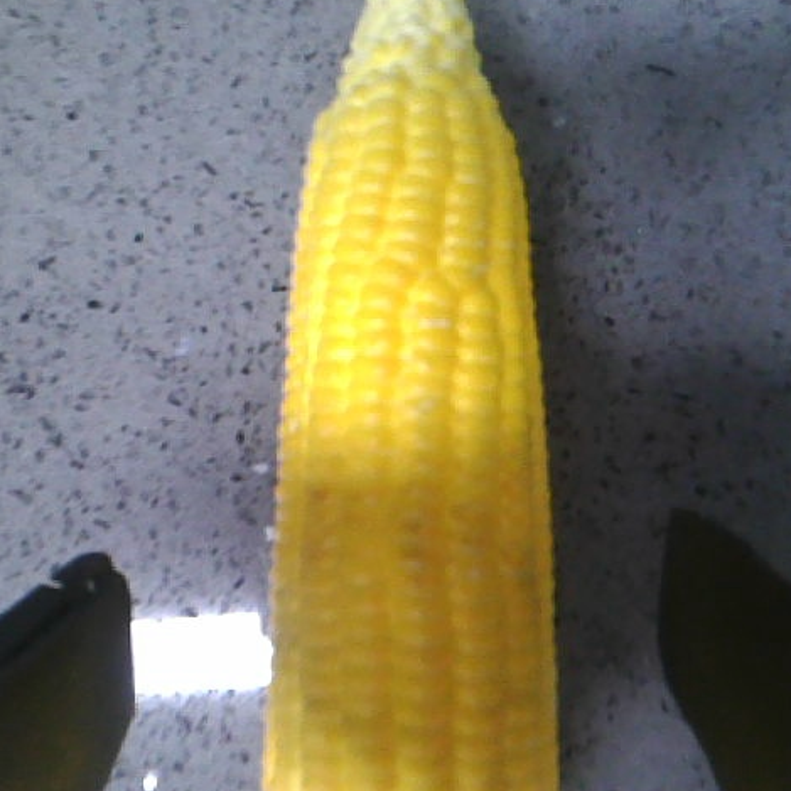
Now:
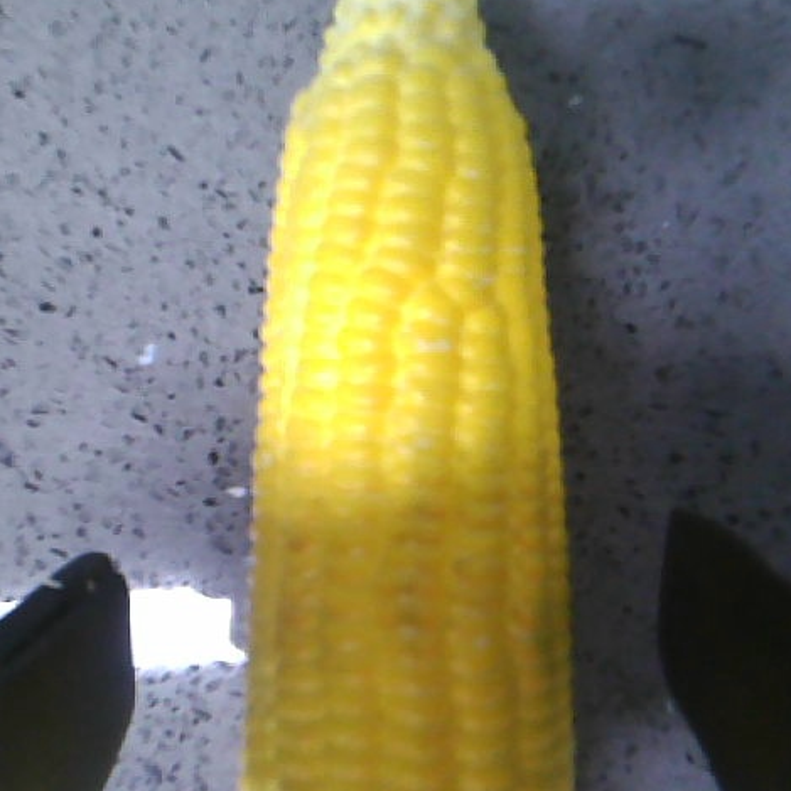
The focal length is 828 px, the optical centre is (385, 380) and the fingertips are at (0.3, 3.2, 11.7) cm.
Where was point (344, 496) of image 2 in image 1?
[359, 452]
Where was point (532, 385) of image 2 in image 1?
[519, 359]
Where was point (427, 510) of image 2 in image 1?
[429, 463]
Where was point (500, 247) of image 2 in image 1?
[492, 242]
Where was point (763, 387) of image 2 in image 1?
[726, 373]
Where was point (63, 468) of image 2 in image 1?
[106, 447]
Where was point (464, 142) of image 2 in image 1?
[462, 153]
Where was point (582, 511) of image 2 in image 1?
[568, 484]
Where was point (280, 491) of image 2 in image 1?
[304, 452]
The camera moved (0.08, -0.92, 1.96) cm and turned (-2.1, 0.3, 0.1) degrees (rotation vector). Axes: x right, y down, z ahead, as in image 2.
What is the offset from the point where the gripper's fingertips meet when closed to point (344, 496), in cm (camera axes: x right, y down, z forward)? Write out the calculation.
In image 1: (359, 452)
Lens distortion: small
Without the rotation = (359, 452) rotated by (2.1, -0.3, -0.1) degrees = (355, 422)
Shift in y = 422 - 496 = -74 px
Pixels from centre = 422 - 380 = 42 px
Depth = (focal length * move down - pixels from centre * move ahead) / shift = (828 * (-0.92) - 42 * 1.96) / (-74) = (-761.76 - 82.32) / (-74) = -844.08 / (-74) = 11.4 cm
Right of the camera = (x - centre x) * depth / focal length = (344 - 385) * 11.4 / 828 = -0.6 cm
Down from the camera = (y - centre y) * depth / focal length = (496 - 380) * 11.4 / 828 = 1.6 cm
Offset = (right, down, depth) - fingertips = (-0.6, 1.6, 11.4) - (0.3, 3.2, 11.7) = (-0.9, -1.6, -0.3) cm
Between the fingers? maybe
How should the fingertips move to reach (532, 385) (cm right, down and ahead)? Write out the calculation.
In image 1: (519, 359)
Lens distortion: small
Without the rotation = (519, 359) rotated by (2.1, -0.3, -0.1) degrees = (515, 328)
Shift in y = 328 - 385 = -57 px
Pixels from centre = 328 - 380 = -52 px
Depth = (focal length * move down - pixels from centre * move ahead) / shift = (828 * (-0.92) - (-52) * 1.96) / (-57) = (-761.76 - (-101.92)) / (-57) = -659.84 / (-57) = 11.6 cm
Right of the camera = (x - centre x) * depth / focal length = (532 - 385) * 11.6 / 828 = 2.1 cm
Down from the camera = (y - centre y) * depth / focal length = (385 - 380) * 11.6 / 828 = 0.1 cm
Offset = (right, down, depth) - fingertips = (2.1, 0.1, 11.6) - (0.3, 3.2, 11.7) = (1.8, -3.1, -0.1) cm
Between the fingers? no
